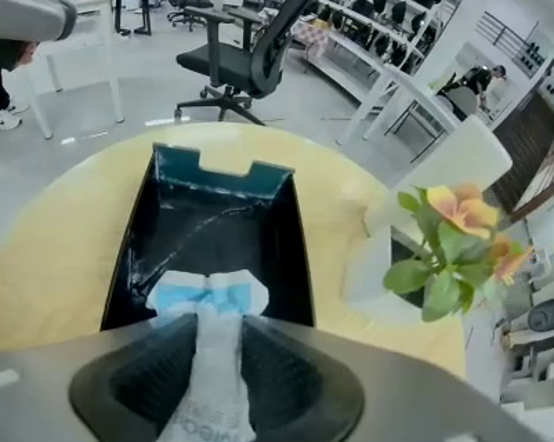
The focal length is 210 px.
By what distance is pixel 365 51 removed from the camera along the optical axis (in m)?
2.228

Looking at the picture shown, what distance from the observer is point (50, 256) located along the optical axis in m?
0.106

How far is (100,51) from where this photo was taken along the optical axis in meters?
1.402

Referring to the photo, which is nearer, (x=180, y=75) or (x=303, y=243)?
(x=303, y=243)

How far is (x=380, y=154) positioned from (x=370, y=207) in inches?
85.91

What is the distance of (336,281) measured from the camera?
0.220m

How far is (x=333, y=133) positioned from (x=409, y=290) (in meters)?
2.049

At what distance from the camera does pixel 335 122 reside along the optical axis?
2.071 meters

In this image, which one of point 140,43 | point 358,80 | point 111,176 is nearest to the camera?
point 111,176

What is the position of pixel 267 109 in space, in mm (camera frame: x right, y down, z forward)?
(-51, -968, 1710)

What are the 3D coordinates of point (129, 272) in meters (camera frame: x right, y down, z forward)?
(-0.100, 0.038, 0.118)

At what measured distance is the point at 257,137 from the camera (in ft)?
0.930

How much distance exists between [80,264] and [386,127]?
3.030m

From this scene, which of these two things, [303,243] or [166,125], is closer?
[303,243]

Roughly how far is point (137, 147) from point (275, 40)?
3.569 ft

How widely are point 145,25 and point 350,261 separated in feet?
12.748

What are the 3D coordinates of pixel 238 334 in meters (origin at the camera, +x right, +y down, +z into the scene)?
(-0.018, 0.061, 0.102)

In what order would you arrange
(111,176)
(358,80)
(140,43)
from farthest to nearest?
(358,80)
(140,43)
(111,176)

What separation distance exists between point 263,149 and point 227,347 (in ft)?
0.786

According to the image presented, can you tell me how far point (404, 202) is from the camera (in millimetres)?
193

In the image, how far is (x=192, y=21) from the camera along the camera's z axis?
2473 mm

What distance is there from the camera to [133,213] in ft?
0.374

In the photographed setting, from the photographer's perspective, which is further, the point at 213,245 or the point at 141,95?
the point at 141,95
